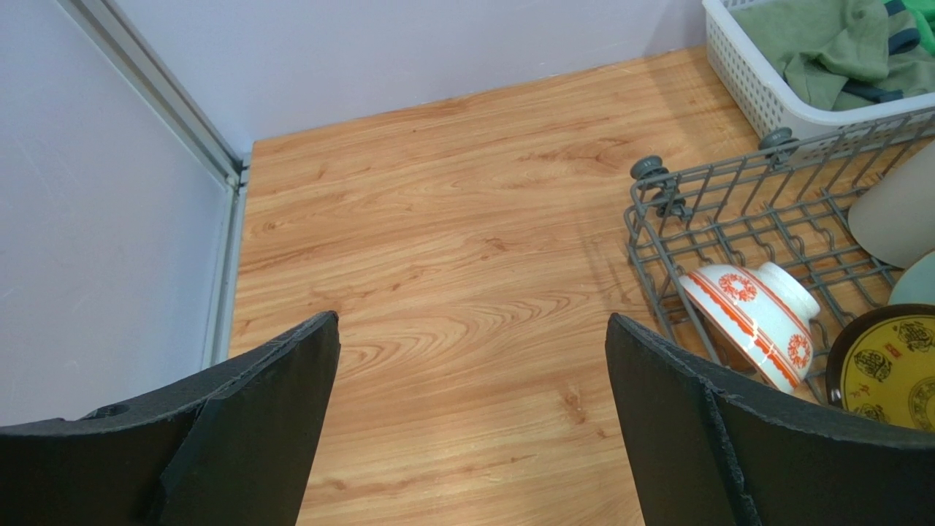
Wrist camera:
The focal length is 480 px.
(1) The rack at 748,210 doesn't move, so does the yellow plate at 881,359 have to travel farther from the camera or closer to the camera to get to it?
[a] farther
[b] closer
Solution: [a]
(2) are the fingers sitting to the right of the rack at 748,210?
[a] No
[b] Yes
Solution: [a]
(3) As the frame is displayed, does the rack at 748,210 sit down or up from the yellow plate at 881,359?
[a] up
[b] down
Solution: [a]
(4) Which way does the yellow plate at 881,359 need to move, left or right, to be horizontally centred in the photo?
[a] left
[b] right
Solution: [a]
